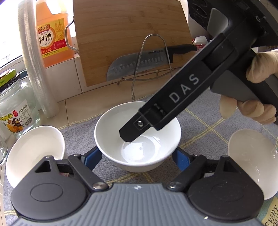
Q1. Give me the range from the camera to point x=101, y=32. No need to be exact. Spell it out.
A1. Twenty-four centimetres

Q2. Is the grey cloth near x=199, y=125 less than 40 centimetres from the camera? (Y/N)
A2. Y

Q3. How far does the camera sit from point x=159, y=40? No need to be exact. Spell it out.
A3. Thirty centimetres

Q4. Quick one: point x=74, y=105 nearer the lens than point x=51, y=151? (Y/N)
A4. N

